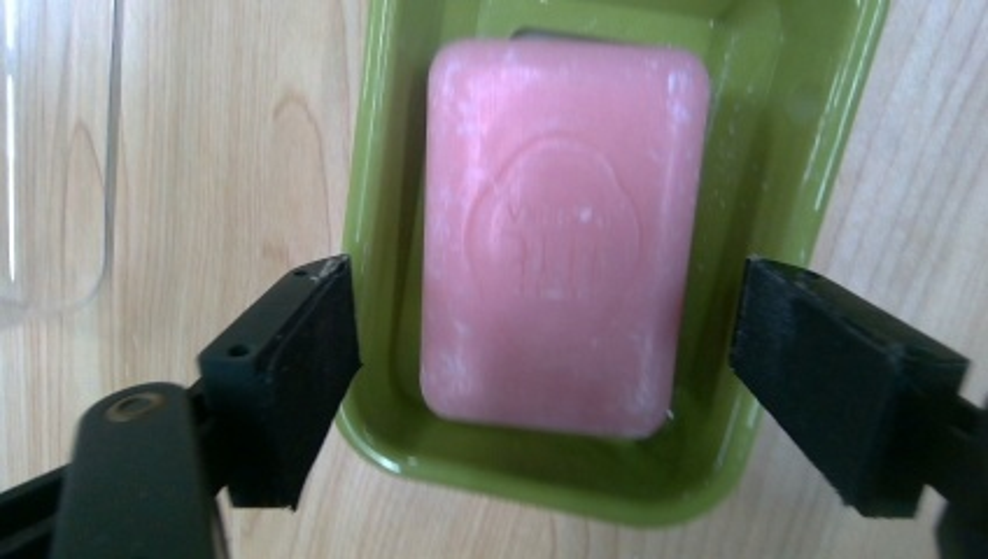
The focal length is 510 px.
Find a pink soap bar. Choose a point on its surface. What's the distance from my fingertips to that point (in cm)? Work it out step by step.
Where the fingertips would meet: pixel (539, 288), depth ~ 11.2 cm
Pink soap bar: pixel (567, 119), depth ~ 8.9 cm
Forward = object depth - fingertip depth = 8.9 - 11.2 = -2.3 cm
Right of the fingertips ~ 0.3 cm
Down from the fingertips ~ -3.0 cm
Distance = sqrt(forward**2 + right**2 + down**2) = sqrt((-2.3)**2 + 0.3**2 + (-3.0)**2) = 3.8 cm
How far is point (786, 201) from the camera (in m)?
0.097
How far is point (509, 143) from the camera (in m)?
0.091
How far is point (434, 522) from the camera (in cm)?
15.6
